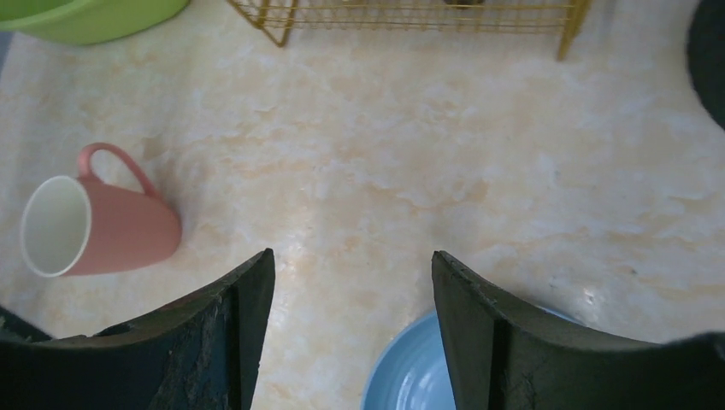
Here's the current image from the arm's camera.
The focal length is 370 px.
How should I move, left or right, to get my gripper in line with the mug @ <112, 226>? Left
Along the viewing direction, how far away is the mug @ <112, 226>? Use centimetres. Approximately 29.7 centimeters
